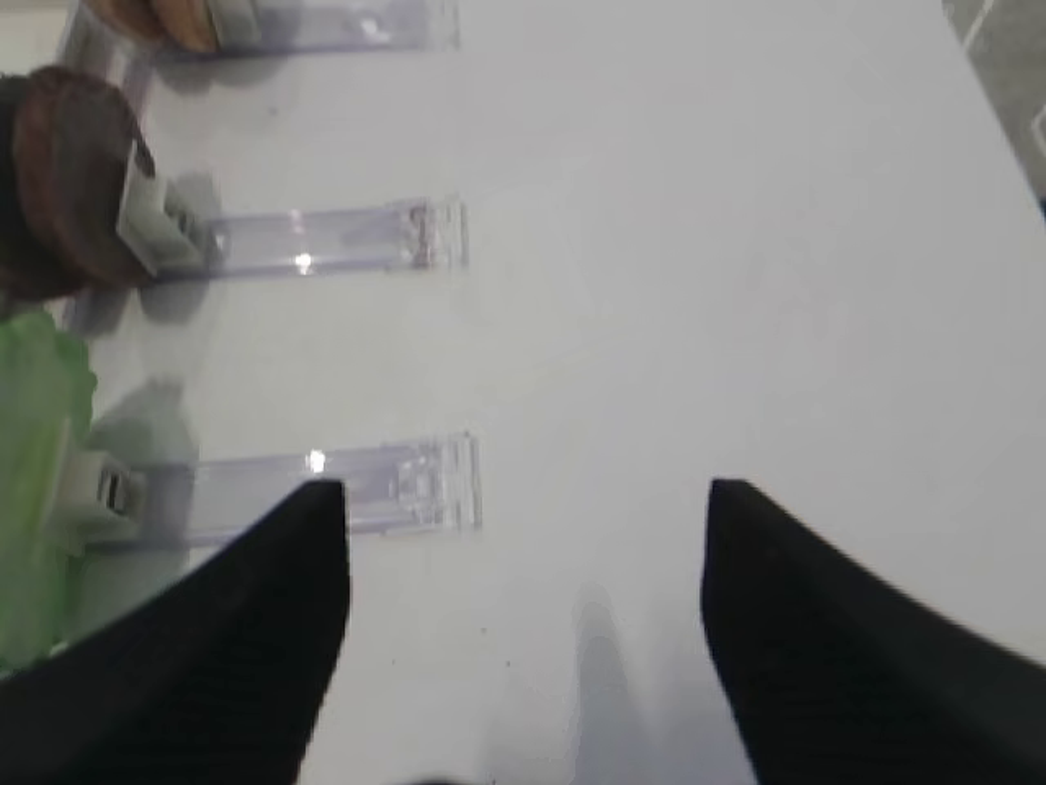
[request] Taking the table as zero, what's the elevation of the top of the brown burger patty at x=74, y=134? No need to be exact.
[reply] 4 in
